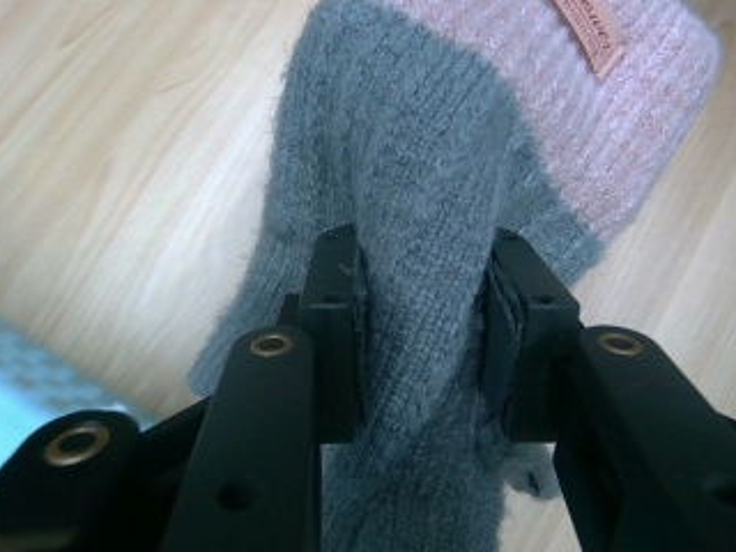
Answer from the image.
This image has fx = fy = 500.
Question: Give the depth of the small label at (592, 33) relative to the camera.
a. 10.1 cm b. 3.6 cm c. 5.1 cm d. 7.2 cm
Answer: a

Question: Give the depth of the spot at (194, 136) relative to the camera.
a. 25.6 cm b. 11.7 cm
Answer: a

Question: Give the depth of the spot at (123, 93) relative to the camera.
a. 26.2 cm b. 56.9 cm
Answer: a

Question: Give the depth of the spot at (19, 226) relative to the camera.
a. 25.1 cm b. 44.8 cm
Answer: a

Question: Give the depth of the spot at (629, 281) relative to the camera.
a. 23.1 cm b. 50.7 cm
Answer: a

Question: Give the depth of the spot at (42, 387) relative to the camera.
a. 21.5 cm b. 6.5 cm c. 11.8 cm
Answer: a

